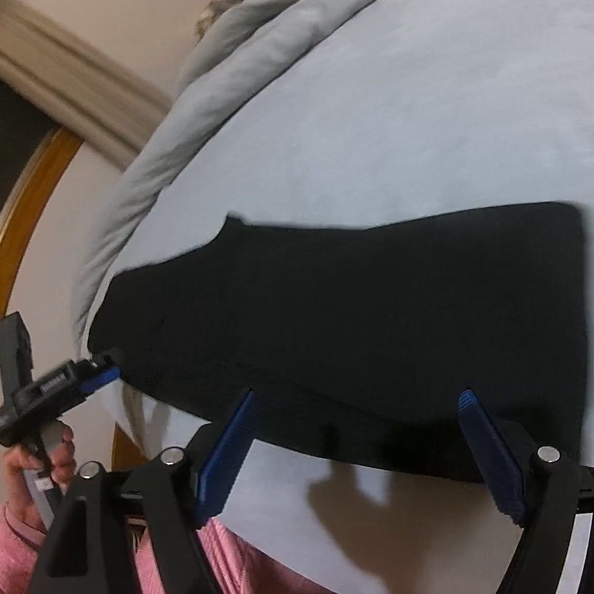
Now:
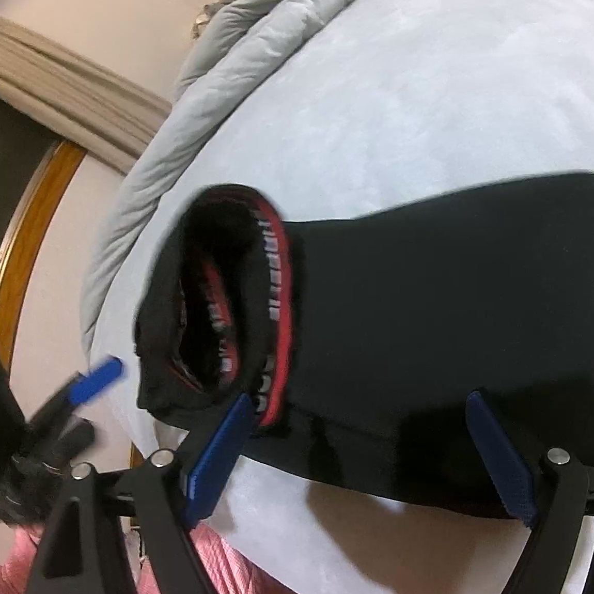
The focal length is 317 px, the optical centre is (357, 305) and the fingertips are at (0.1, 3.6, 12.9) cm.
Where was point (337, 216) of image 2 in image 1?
[345, 225]
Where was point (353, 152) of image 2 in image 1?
[360, 164]
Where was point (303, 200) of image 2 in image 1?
[312, 207]
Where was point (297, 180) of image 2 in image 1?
[306, 186]
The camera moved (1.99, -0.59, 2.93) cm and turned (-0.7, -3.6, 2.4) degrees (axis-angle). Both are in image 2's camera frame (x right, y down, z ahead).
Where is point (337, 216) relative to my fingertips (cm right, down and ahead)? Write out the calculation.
Match in image 1: (345, 225)
Lens distortion: small
With the camera's turn undone = (345, 225) rotated by (0.7, 3.6, -2.4) degrees = (361, 221)
Parallax in x = 361 - 337 = 24 px
Pixels from centre = 361 - 357 = 4 px
Depth = (focal length × move right - pixels from centre × move ahead) / parallax = (317 × 1.99 - 4 × 2.93) / 24 = (630.83 - 11.72) / 24 = 619.11 / 24 = 25.8 cm
Right of the camera ≈ -1.7 cm
Down from the camera ≈ -7.4 cm
Offset = (right, down, depth) - fingertips = (-1.7, -7.4, 25.8) - (0.1, 3.6, 12.9) = (-1.8, -11.0, 12.9) cm
Between the fingers? no
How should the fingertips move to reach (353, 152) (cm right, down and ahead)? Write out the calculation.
Match in image 1: (360, 164)
Lens distortion: significant, but it mostly cancels in the depth
With the camera's turn undone = (360, 164) rotated by (0.7, 3.6, -2.4) degrees = (374, 159)
Parallax in x = 374 - 353 = 21 px
Pixels from centre = 374 - 357 = 17 px
Depth = (focal length × move right - pixels from centre × move ahead) / parallax = (317 × 1.99 - 17 × 2.93) / 21 = (630.83 - 49.81) / 21 = 581.02 / 21 = 27.7 cm
Right of the camera ≈ -0.4 cm
Down from the camera ≈ -14.5 cm
Offset = (right, down, depth) - fingertips = (-0.4, -14.5, 27.7) - (0.1, 3.6, 12.9) = (-0.5, -18.1, 14.8) cm
Between the fingers? no
